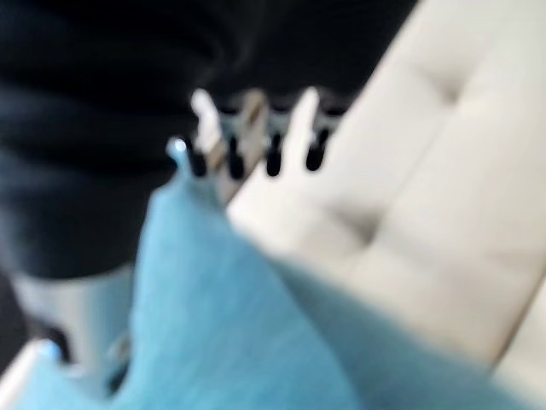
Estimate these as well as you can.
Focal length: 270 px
lens-to-surface at (278, 49) distance: 0.073 metres.
camera-to-surface at (116, 330) distance: 0.101 metres.
farther from lens, the surface at (451, 348) or the surface at (432, 390): The surface at (451, 348).
measured distance the surface at (434, 351) to the surface at (116, 330): 0.126 metres.
camera-nearest of the surface at (166, 79) and the surface at (40, 373): The surface at (166, 79).
